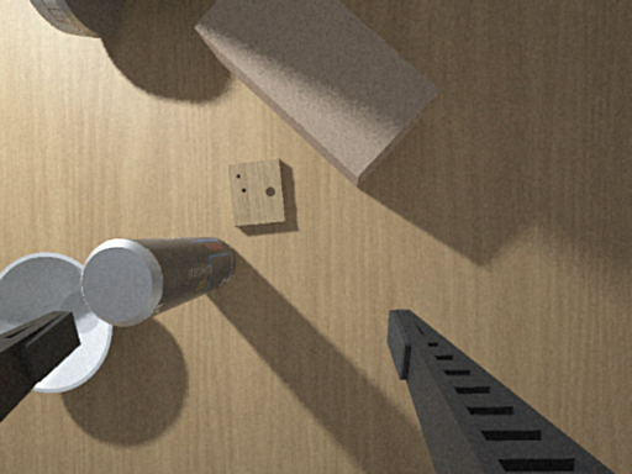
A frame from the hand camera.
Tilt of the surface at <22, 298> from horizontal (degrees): 44°
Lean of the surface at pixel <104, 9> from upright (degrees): 0°
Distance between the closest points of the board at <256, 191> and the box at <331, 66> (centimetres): 3.0 cm
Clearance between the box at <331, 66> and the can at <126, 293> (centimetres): 12.5 cm
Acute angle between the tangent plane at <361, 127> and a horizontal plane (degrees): 0°
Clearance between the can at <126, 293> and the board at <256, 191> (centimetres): 1.8 cm
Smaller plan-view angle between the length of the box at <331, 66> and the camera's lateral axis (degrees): 43°
